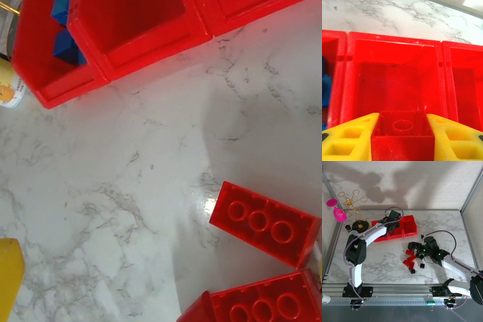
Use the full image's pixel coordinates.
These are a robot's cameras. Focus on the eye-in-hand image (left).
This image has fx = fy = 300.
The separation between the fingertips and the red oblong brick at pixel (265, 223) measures 118 millimetres.
